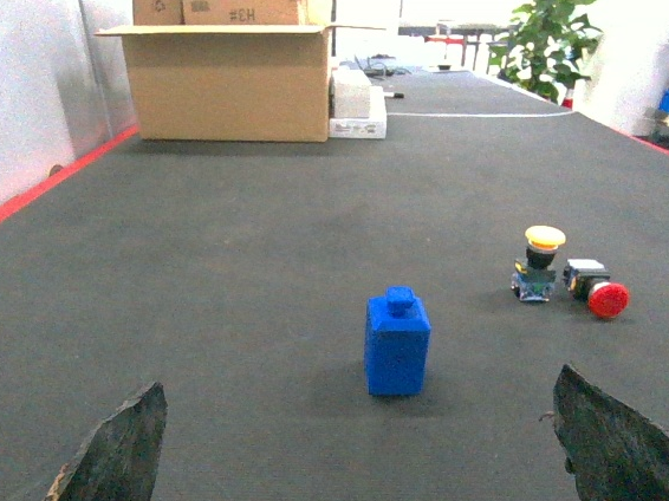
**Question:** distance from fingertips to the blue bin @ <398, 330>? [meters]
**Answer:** 0.277

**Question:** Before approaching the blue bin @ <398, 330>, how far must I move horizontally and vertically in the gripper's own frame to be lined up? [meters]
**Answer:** right by 0.057 and down by 0.144

